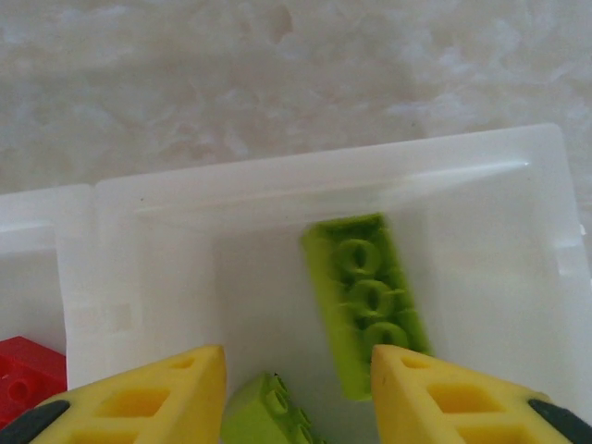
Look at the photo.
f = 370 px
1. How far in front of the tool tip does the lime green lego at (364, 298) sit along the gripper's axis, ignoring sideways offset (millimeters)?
38 mm.
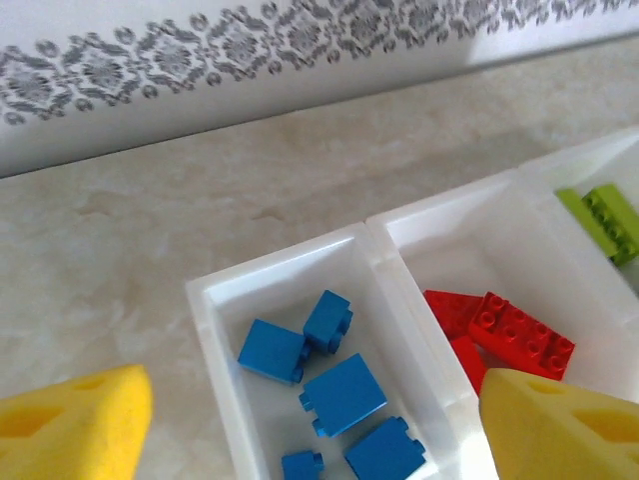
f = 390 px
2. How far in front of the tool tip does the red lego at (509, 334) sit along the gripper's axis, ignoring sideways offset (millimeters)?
139 mm.
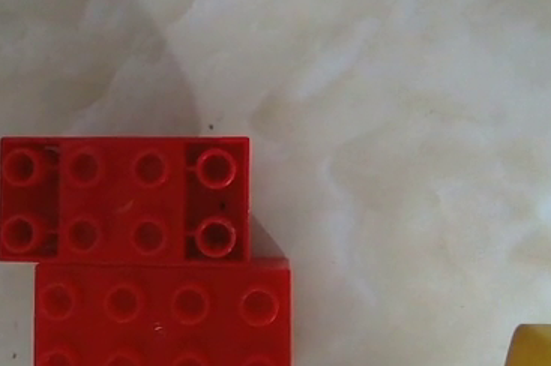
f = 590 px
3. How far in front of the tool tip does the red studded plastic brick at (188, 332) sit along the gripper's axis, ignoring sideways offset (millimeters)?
37 mm.
